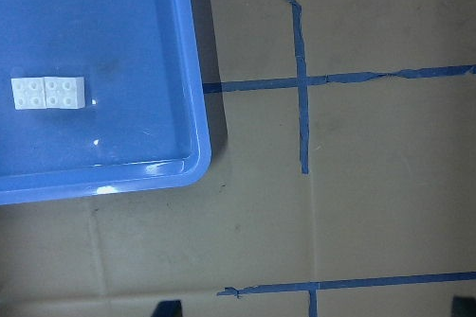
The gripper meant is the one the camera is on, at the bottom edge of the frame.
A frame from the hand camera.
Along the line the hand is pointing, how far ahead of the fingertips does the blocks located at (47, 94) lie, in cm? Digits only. 29.7
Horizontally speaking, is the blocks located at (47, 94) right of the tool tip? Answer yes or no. No.
